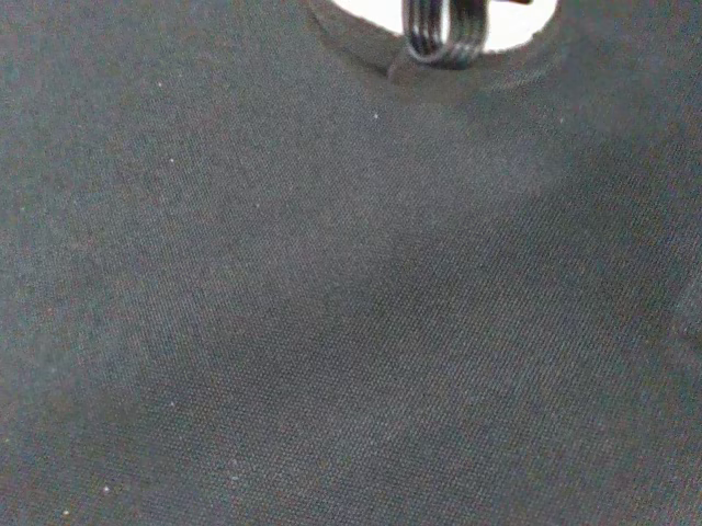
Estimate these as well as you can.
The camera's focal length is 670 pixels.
- how far away is the spot at pixel (437, 378) from the camera in this shot
Options: 11.2 inches | 5.7 inches | 2.9 inches
- 5.7 inches
- What depth does the camera see the spot at pixel (348, 203) at?
Options: 3.9 inches | 6.4 inches
- 6.4 inches
- Looking at this photo, what's the depth of the spot at pixel (595, 276)?
Options: 6.0 inches | 11.8 inches
- 6.0 inches
- From where this photo was taken, how far away is the spot at pixel (421, 193)?
Options: 6.4 inches | 3.7 inches
- 6.4 inches
- Check whether the distance from the camera to the spot at pixel (586, 204) is below 3 inches.
Options: Yes | No
- No
- Less than 9 inches from the camera: is that where the spot at pixel (451, 206) is?
Options: Yes | No
- Yes
- What's the camera's distance to the spot at pixel (634, 180)?
Options: 3.1 inches | 6.3 inches
- 6.3 inches
